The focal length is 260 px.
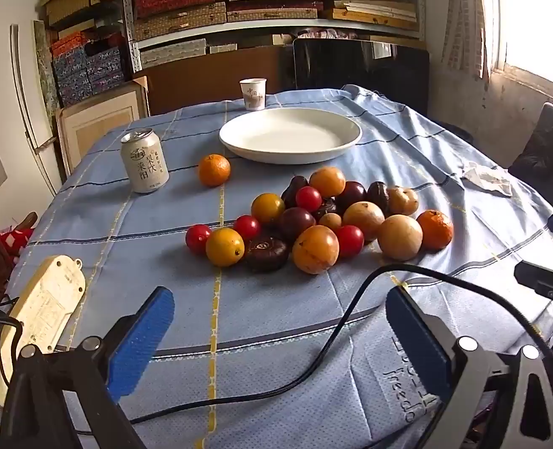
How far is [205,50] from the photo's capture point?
1.215 meters

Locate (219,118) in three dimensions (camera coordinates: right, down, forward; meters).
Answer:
(-0.150, -0.276, 0.629)

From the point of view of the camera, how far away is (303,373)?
0.150 meters

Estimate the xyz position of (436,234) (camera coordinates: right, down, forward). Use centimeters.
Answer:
(16.2, 1.1, 22.8)

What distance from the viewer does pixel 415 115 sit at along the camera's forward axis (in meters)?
0.547

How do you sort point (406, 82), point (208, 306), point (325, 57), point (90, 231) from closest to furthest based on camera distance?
point (208, 306) < point (90, 231) < point (325, 57) < point (406, 82)

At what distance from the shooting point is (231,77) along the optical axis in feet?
4.248

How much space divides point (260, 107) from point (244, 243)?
53.2 centimetres

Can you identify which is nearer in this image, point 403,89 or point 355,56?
point 355,56

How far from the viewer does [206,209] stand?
32.9 cm

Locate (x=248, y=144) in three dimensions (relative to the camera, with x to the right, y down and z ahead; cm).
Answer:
(-5.2, -14.7, 46.3)

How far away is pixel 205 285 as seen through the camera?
0.752ft

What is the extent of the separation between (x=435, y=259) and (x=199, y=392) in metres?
0.240

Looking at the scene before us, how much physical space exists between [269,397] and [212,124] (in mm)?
597

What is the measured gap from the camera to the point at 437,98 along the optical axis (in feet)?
4.647

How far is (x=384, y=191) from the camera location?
279mm

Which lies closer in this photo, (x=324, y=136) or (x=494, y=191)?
(x=494, y=191)

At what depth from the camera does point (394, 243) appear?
0.226m

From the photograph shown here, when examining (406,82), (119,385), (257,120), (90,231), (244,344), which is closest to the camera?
(119,385)

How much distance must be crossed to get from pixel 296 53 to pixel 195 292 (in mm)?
1418

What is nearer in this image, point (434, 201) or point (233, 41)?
point (434, 201)

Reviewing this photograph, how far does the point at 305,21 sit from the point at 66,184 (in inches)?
58.37

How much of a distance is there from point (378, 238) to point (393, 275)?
1.55 inches
